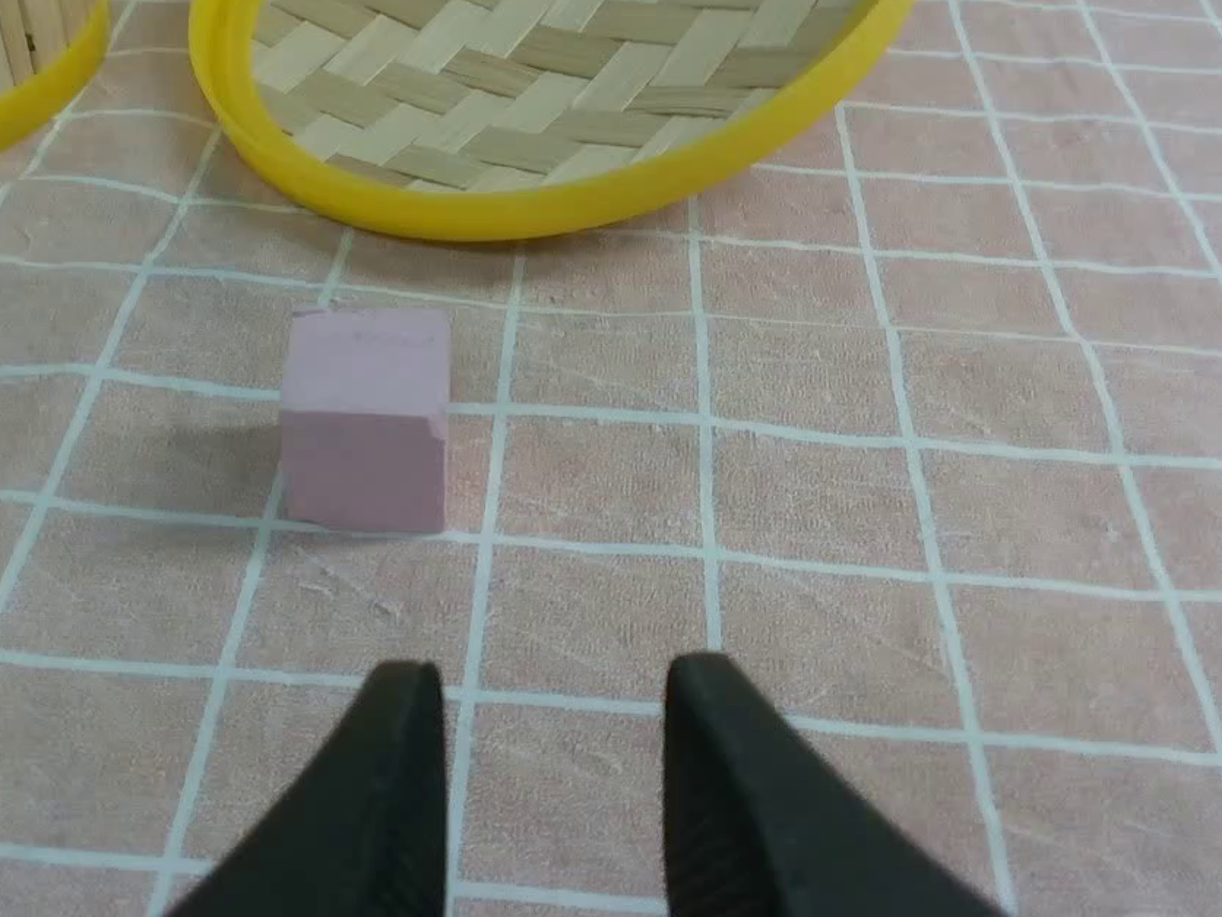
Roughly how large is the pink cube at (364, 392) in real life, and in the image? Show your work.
Real size ≈ 4.8 cm
Endpoints: (362, 532), (366, 308)
Size in pixels = √((366 − 362)² + (532 − 308)²) = 224 px
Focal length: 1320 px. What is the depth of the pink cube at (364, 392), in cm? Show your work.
Depth = focal length × real size ÷ size in pixels = 1320 × 4.8 ÷ 224 = 28.3 cm
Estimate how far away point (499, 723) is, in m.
0.252
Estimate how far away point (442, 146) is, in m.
0.382
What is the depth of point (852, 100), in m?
0.429
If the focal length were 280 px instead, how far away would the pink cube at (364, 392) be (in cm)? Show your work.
Depth = focal length × real size ÷ size in pixels = 280 × 4.8 ÷ 224 = 6.0 cm
